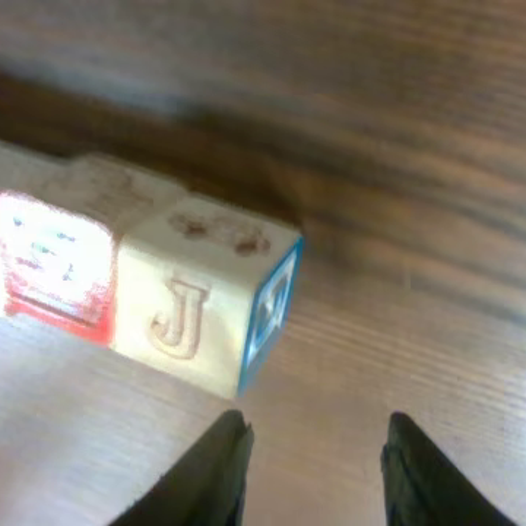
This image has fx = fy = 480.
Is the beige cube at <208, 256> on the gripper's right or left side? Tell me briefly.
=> The beige cube at <208, 256>? left.
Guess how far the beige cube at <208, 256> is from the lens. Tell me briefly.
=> Roughly 3.7 inches from the viewpoint.
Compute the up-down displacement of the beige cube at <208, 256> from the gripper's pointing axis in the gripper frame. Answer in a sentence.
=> Go 1.3 inches up.
